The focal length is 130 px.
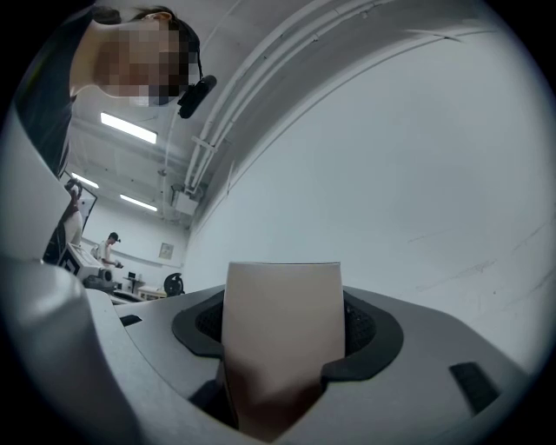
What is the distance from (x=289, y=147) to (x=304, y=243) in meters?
0.600

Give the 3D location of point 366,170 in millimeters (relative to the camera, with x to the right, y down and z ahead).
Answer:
(268, -160, 356)

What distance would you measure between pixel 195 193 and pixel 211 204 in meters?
1.029

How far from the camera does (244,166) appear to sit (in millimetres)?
1280

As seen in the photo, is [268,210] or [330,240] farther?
[268,210]

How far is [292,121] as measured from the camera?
80.8 centimetres

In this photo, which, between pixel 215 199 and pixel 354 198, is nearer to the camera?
pixel 354 198

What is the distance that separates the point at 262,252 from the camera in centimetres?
63.4

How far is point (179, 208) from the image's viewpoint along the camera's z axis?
2.835 meters

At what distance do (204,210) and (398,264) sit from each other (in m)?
3.053

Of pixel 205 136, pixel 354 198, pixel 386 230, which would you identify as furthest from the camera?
pixel 205 136

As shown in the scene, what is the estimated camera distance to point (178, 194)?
95.83 inches

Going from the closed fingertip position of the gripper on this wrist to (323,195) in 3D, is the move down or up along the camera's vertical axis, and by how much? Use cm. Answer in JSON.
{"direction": "up", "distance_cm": 15.0}

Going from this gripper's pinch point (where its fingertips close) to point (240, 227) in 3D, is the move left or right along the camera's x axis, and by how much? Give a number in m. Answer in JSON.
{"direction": "left", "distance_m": 0.285}

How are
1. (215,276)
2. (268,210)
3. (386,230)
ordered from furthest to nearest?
1. (215,276)
2. (268,210)
3. (386,230)

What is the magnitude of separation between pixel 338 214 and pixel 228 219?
3.425 ft

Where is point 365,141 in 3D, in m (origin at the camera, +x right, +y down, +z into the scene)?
(0.300, -0.286, 0.376)

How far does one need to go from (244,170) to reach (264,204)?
66.8cm

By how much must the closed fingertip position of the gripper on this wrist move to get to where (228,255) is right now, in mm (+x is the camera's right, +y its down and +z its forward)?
(-398, 211, 846)

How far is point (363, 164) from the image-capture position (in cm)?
36.7

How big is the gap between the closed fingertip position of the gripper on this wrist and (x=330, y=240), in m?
0.329

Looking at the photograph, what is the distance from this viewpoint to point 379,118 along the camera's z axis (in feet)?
1.126

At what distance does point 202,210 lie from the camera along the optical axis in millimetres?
2826

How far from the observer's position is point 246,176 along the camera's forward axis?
1.149 metres

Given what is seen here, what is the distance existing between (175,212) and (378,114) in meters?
4.928

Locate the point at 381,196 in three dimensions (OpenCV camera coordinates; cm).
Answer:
(27.7, -6.8, 30.6)

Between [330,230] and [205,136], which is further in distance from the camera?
[205,136]
